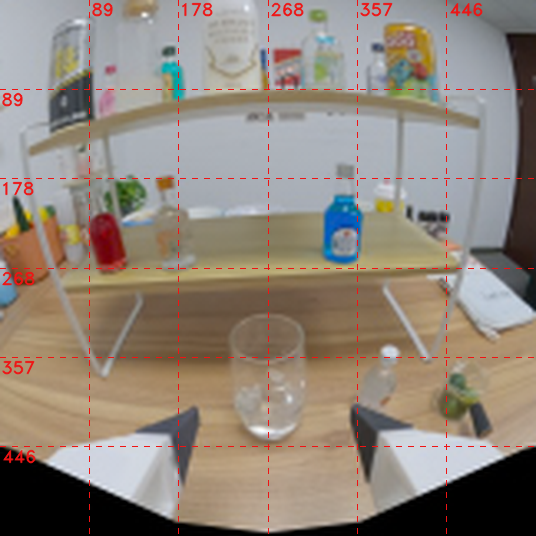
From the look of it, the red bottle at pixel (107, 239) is 282 millimetres from the camera.
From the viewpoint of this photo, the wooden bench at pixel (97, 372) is 344 millimetres away.
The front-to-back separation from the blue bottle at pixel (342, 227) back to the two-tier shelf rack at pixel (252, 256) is 44 millimetres.
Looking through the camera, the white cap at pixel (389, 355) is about 254 millimetres away.
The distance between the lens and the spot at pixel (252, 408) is 240 millimetres.
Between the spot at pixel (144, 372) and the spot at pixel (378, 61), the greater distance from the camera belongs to the spot at pixel (144, 372).
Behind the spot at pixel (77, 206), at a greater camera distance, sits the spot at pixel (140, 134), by 1173 millimetres.
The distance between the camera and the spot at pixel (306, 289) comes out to 551 millimetres.
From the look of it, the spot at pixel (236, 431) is 289 millimetres from the camera.
